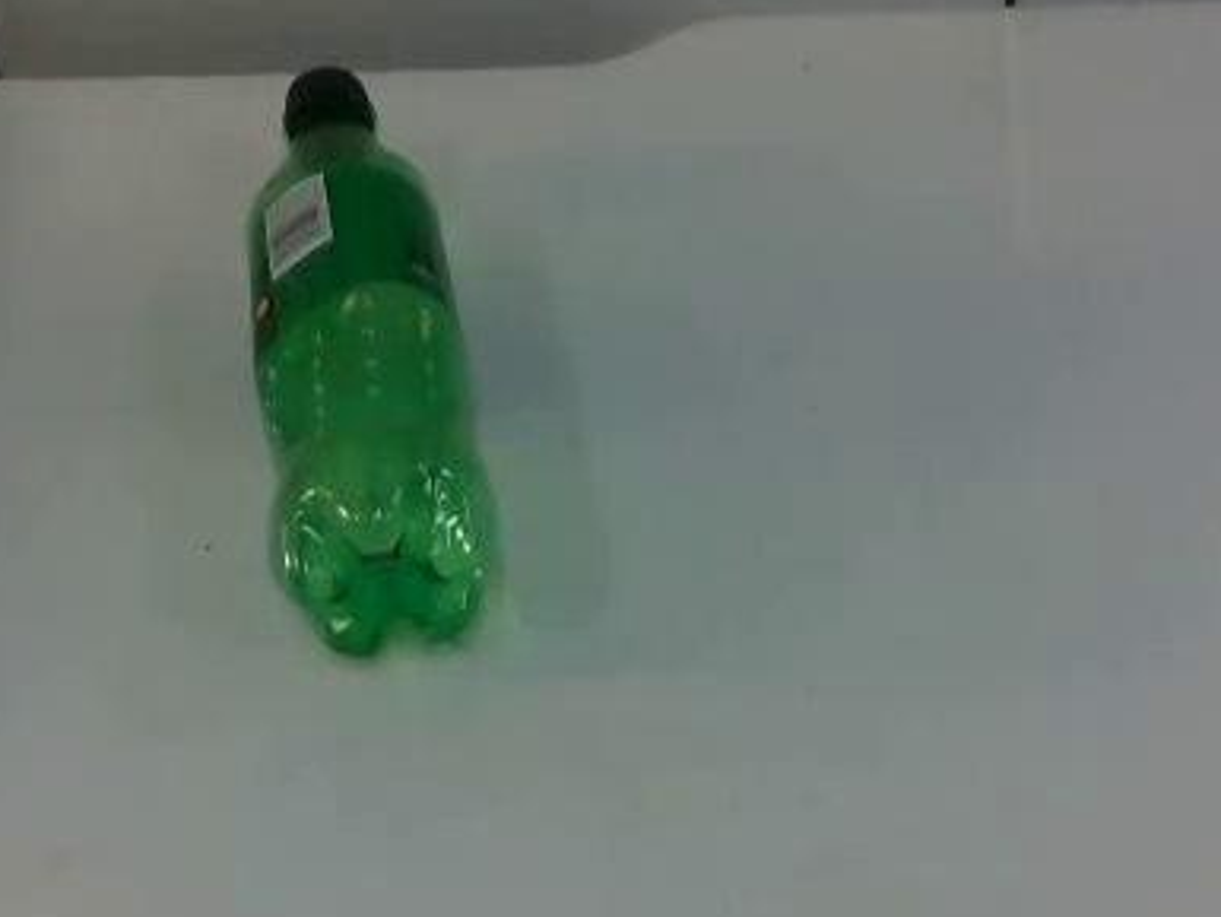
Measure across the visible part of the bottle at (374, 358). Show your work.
Physical span ≈ 6.0 cm
Endpoints: (258, 372), (460, 349)
Apparent span = √((460 − 258)² + (372 − 349)²) = 203 px
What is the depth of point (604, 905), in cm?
47.5
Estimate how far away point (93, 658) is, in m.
0.548
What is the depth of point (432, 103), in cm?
72.1
